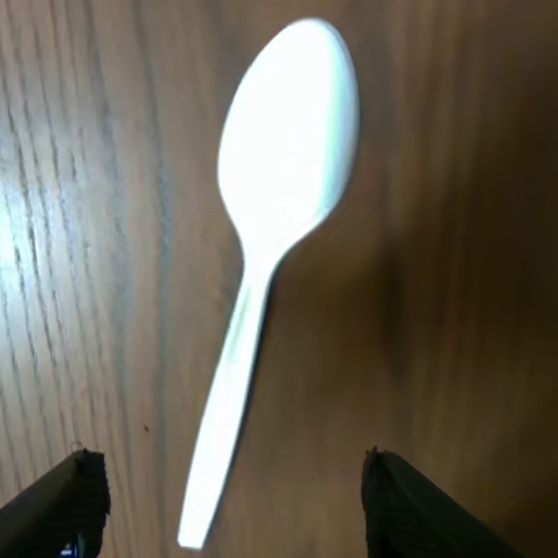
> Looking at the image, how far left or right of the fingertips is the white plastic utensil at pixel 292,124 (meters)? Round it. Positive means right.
0.02
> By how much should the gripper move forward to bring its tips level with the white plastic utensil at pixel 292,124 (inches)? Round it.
3
